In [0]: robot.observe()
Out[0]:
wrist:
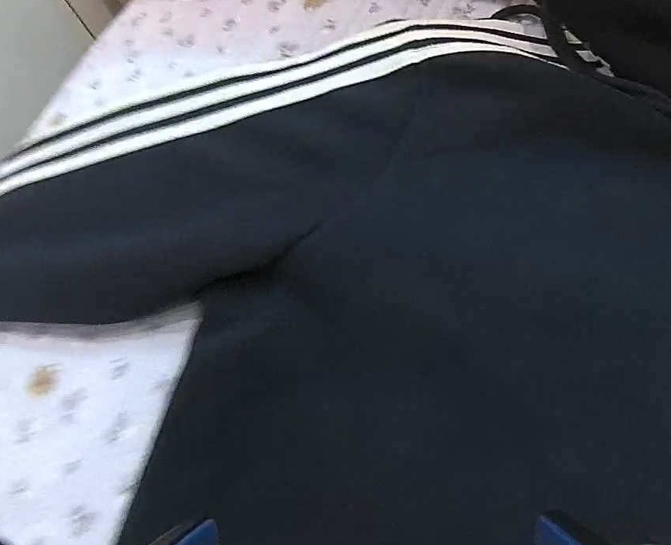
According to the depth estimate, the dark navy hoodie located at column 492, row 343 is 25.4 cm from the camera.
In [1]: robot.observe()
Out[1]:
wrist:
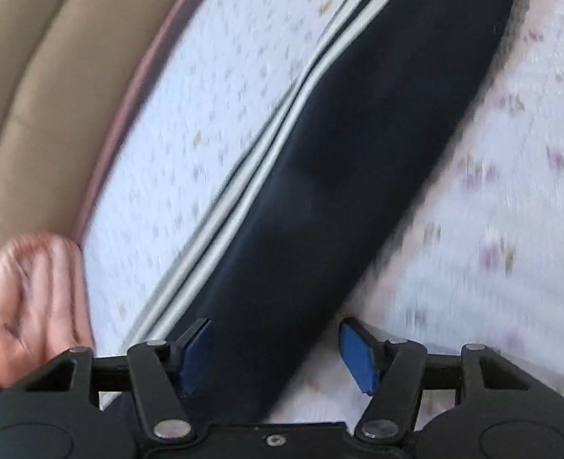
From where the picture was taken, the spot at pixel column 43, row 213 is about 67.9 cm away.
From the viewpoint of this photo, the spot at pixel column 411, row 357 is 8.6 cm away.
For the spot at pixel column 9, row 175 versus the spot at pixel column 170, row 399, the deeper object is the spot at pixel column 9, row 175.
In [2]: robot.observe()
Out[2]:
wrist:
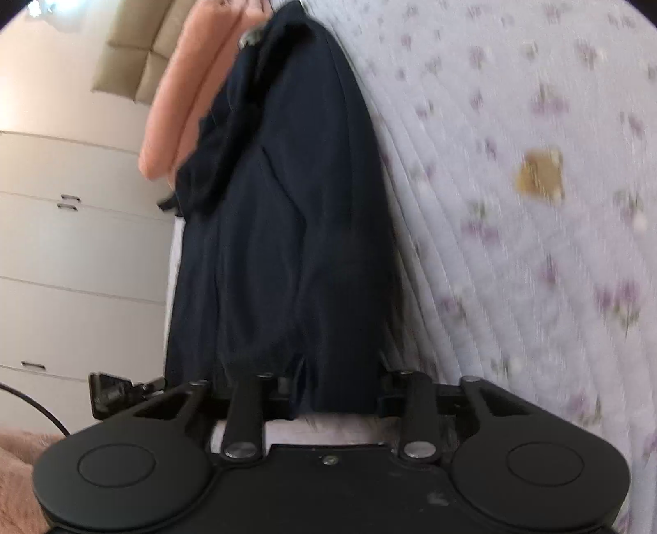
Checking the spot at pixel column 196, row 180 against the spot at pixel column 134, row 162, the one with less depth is the spot at pixel column 196, row 180.
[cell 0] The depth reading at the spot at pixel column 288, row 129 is 33.7 cm.
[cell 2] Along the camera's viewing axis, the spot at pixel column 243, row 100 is 32.3 cm out.
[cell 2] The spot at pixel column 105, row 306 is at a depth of 107.5 cm.
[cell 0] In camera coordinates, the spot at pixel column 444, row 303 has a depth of 26.8 cm.
